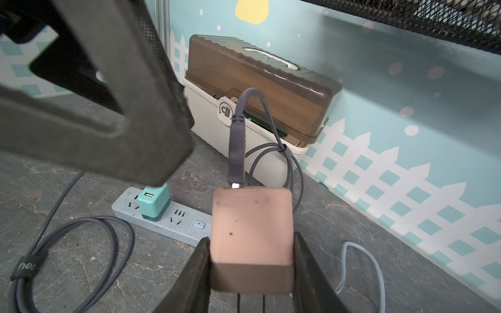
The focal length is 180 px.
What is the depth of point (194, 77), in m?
0.394
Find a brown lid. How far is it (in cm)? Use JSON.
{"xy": [257, 81], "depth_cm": 31.2}
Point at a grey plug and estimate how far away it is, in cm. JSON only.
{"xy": [236, 151], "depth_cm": 9.8}
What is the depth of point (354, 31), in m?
0.356
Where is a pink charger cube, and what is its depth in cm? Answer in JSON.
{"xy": [252, 238], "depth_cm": 8.3}
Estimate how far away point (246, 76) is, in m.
0.321
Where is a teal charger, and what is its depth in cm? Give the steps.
Location: (152, 202)
Edges: (139, 206), (169, 200)
Apparent size = √((169 − 139)² + (206 − 200)²) = 31 px
Real size ≈ 4.4 cm
Depth = focal length × real size ÷ apparent size = 180 × 4.4 ÷ 31 = 25.5 cm
